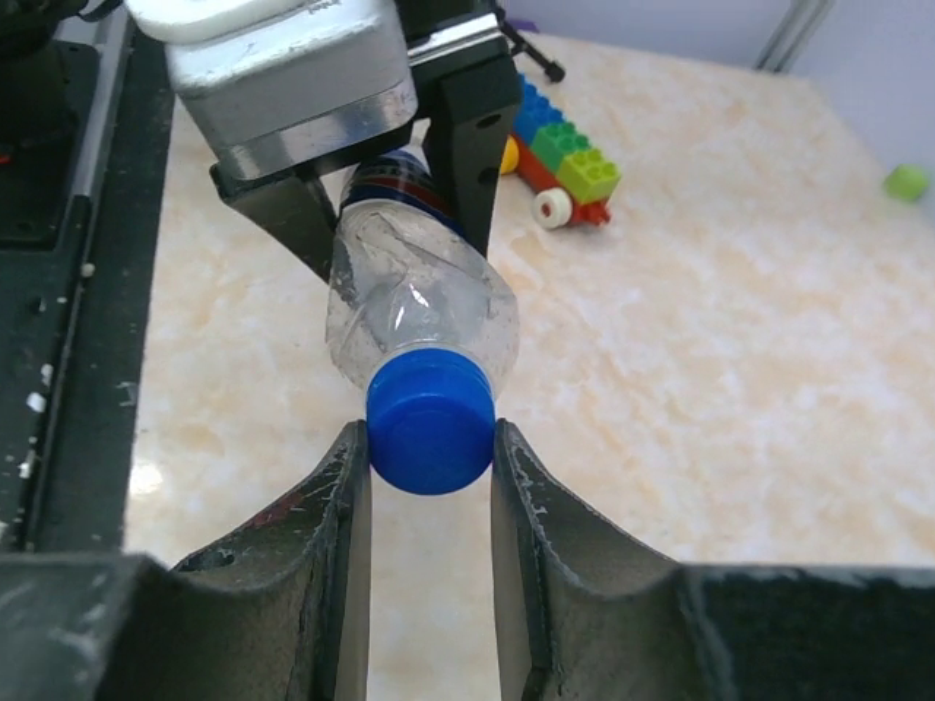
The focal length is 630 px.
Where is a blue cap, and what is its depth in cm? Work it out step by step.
Position in the image: (430, 397)
Edges: (430, 348), (430, 494)
Apparent size = 494 - 348 = 146 px
Physical size: about 3.4 cm
Distance = focal length * physical size / apparent size = 630 * 3.4 / 146 = 14.7 cm
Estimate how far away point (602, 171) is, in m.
0.446
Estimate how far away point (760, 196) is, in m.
0.575
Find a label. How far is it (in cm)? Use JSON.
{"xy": [392, 175], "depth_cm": 20.7}
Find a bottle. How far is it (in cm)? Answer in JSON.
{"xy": [421, 322], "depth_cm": 16.4}
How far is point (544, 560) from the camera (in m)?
0.078
